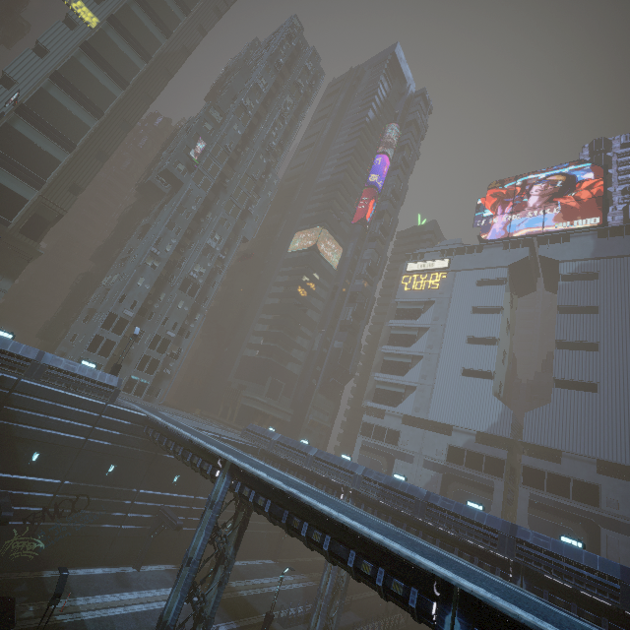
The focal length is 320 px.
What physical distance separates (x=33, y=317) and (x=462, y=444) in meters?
89.4

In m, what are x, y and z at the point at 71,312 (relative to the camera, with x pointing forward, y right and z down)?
(48.78, -37.73, -0.38)

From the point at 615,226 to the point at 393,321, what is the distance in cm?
3867

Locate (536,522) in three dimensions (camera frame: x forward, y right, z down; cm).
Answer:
(3953, 2786, 2600)

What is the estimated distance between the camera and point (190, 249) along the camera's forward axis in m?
47.5

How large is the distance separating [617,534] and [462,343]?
1164 inches

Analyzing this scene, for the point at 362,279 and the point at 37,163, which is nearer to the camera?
the point at 37,163

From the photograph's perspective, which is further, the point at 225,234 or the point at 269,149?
the point at 269,149

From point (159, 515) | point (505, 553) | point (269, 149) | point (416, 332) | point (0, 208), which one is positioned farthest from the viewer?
point (416, 332)

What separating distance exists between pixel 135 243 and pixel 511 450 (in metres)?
66.6

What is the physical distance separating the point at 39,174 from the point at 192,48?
3393 cm

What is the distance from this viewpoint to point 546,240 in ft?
187

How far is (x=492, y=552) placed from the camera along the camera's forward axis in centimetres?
2166

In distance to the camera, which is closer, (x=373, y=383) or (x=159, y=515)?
(x=159, y=515)

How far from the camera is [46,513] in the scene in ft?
75.9

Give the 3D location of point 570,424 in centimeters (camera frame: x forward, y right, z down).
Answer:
(4200, 3406, 1463)

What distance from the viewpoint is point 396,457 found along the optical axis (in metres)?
53.3

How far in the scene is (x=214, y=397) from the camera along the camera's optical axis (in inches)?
2370

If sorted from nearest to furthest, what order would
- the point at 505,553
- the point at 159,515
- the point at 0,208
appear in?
the point at 505,553 → the point at 159,515 → the point at 0,208

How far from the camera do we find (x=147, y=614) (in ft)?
73.7

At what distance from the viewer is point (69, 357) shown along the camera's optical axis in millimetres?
38312

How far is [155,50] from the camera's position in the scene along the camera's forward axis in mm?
44812

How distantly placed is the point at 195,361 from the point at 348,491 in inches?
1867
